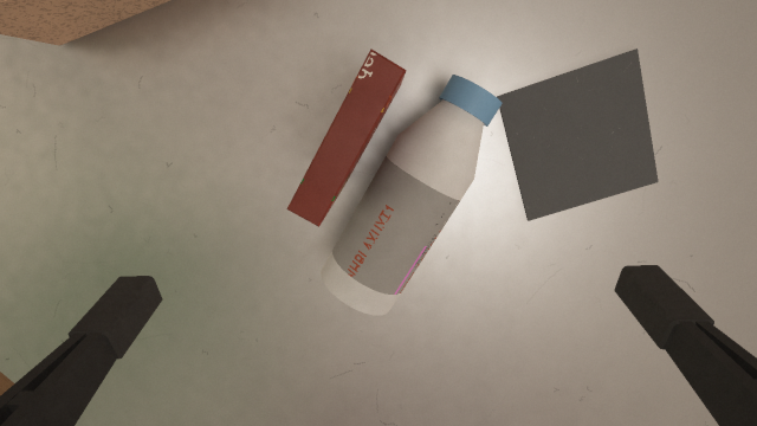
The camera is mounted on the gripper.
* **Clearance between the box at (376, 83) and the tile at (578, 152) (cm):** 6 cm
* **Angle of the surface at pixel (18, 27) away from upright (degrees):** 0°
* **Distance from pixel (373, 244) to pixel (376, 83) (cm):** 9 cm
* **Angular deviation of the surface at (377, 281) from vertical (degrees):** 80°
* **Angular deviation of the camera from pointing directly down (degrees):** 15°
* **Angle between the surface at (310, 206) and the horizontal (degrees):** 0°
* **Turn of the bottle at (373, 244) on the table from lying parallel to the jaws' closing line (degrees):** 59°
